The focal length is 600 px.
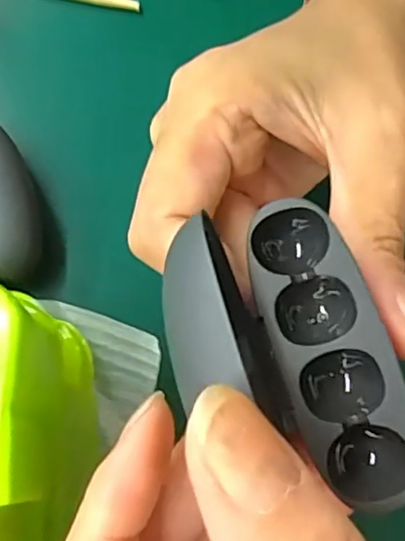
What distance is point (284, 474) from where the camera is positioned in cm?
9.9

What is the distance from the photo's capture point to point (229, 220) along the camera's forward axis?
0.521 feet

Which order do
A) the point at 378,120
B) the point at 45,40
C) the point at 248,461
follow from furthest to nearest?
the point at 45,40
the point at 378,120
the point at 248,461

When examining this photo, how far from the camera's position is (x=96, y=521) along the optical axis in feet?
0.376

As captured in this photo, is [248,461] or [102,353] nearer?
[248,461]

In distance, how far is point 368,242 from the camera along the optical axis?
146mm

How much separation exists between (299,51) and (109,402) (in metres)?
0.118

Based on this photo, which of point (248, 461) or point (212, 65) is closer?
point (248, 461)

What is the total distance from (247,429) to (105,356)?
0.096 m

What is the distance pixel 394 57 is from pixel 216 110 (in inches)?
2.20

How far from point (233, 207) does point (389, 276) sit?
0.043 metres

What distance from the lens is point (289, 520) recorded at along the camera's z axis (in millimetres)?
96

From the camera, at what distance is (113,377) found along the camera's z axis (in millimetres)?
188

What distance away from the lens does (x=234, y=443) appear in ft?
0.317

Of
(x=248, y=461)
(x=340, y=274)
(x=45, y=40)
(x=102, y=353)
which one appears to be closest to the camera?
(x=248, y=461)

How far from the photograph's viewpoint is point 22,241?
199 millimetres

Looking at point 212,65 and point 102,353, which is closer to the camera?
point 212,65

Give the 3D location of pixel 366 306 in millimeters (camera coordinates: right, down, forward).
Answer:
(34, 7, 129)

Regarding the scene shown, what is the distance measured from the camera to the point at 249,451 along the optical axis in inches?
3.82

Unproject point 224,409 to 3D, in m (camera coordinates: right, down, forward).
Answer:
(0.003, 0.022, 0.098)

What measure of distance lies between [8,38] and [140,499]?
20.1cm

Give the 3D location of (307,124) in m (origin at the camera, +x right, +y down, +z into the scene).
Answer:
(0.027, -0.039, 0.155)

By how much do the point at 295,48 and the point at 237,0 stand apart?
12.0 cm
